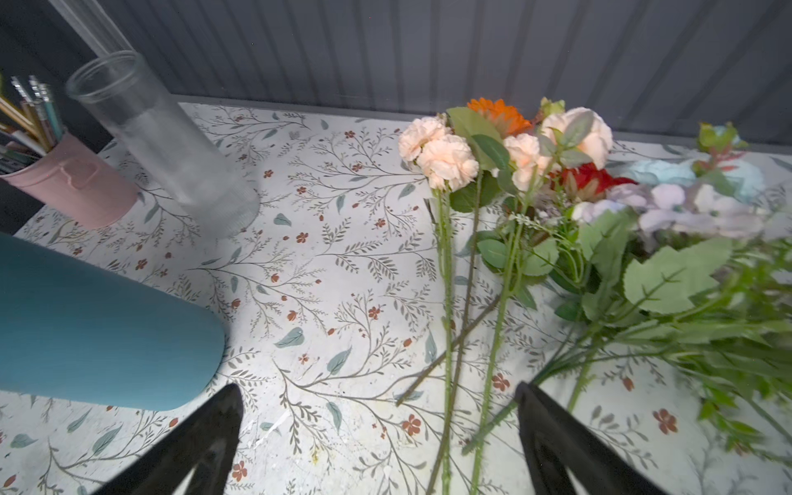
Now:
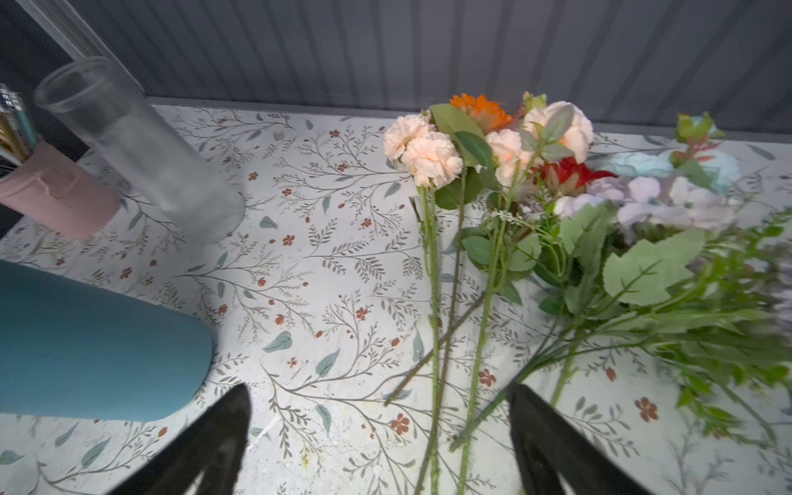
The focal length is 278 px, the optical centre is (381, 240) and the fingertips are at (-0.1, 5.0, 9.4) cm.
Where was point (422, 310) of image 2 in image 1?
[435, 312]
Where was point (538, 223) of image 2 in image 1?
[555, 228]
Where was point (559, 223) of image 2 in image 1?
[578, 229]
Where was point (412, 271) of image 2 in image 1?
[425, 272]
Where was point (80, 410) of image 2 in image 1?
[90, 395]
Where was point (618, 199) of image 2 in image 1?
[639, 206]
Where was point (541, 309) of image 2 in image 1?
[557, 315]
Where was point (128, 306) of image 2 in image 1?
[147, 295]
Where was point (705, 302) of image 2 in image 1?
[730, 313]
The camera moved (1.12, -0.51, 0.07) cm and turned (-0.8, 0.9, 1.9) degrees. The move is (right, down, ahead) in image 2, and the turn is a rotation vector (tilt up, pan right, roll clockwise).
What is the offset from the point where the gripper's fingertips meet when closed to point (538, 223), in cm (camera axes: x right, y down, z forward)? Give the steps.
Same point in image 1: (555, 228)
Lens distortion: small
With the camera's turn undone = (555, 228) rotated by (0.8, -0.9, -1.9) degrees = (549, 219)
Parallax in x = 549 - 538 = 11 px
Pixels from centre = 549 - 381 = 168 px
Depth = (focal length * move right - pixels from centre * move ahead) / parallax = (278 * 1.12 - 168 * 0.07) / 11 = (311.36 - 11.76) / 11 = 299.6 / 11 = 27.2 cm
Right of the camera = (x - centre x) * depth / focal length = (538 - 381) * 27.2 / 278 = 15.4 cm
Down from the camera = (y - centre y) * depth / focal length = (223 - 240) * 27.2 / 278 = -1.7 cm
From the fingertips = (right, down, depth) - fingertips = (15.4, -1.7, 27.2) - (-0.1, 5.0, 9.4) = (15.5, -6.7, 17.8) cm
Is that point where the fingertips would close? no
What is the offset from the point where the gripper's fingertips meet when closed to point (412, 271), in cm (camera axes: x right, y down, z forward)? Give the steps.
Same point in image 1: (425, 272)
Lens distortion: small
With the camera's turn undone = (425, 272) rotated by (0.8, -0.9, -1.9) degrees = (421, 267)
Parallax in x = 421 - 412 = 9 px, too small to triangulate
Depth by eye ≈ 32.5 cm
Right of the camera ≈ 3.6 cm
Down from the camera ≈ 3.4 cm
From the fingertips = (right, down, depth) - fingertips = (3.6, 3.4, 32.5) - (-0.1, 5.0, 9.4) = (3.7, -1.6, 23.1) cm
Is that point where the fingertips would close? no
